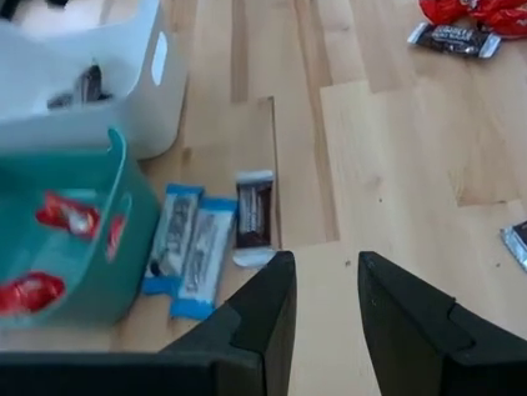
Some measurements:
Relative to where the hand is now, is the teal basket seen at 0,244 left or right?
=> Left for the teal basket seen at 0,244.
Give me the side offset to the dark bar seen at 251,212, measured from the fingertips.
=> 4.1 centimeters left to line up with the dark bar seen at 251,212.
If we only count the gripper's forward direction, how far is the teal basket seen at 0,244 from the fingertips?
=> Close to 22.0 centimeters.
30 centimeters forward along the gripper axis — would that still leave it short of the dark bar seen at 251,212?
=> No.
